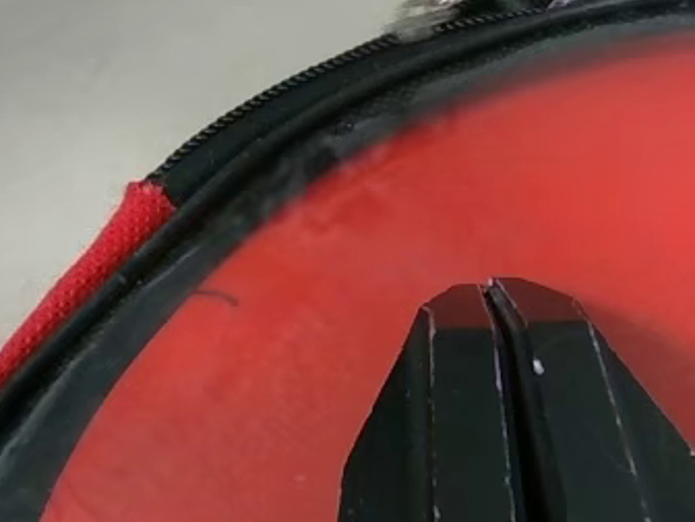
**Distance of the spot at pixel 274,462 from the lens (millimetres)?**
approx. 99 mm

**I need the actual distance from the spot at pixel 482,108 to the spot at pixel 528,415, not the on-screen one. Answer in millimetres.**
approx. 59 mm

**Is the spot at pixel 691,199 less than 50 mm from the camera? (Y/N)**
N

